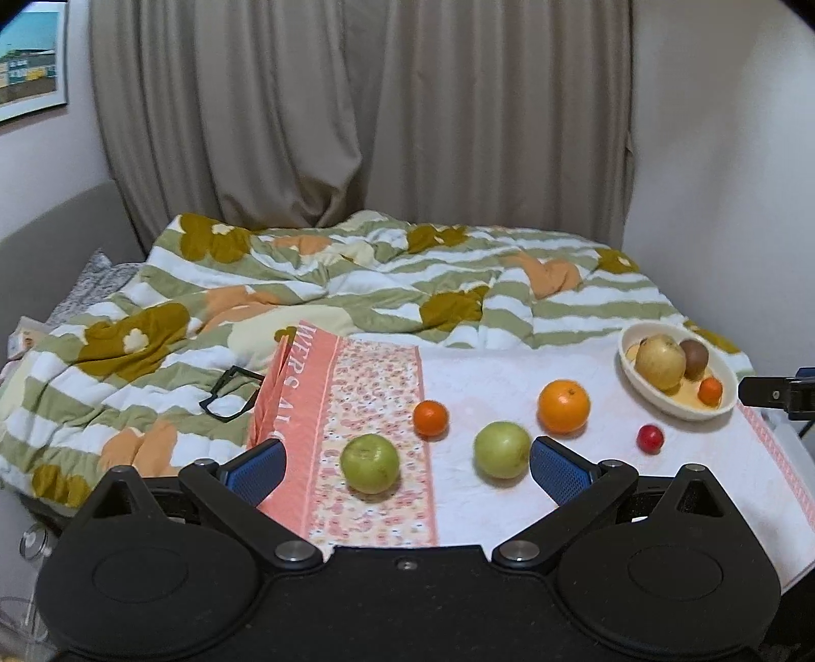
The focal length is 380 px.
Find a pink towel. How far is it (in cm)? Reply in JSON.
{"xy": [509, 376], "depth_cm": 45.6}
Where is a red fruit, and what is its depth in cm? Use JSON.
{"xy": [649, 438], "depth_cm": 34.2}
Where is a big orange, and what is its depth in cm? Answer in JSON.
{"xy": [564, 406], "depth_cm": 36.1}
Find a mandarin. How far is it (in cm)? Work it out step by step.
Location: (430, 419)
Endpoints: (411, 420), (449, 420)
Size in pixels = 449 - 411 = 38 px
True size ≈ 3.8 cm
Depth = focal length × true size / size in pixels = 380 × 3.8 / 38 = 38.0 cm
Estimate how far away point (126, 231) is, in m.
1.212
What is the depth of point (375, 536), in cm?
29.6
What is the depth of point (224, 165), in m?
1.174
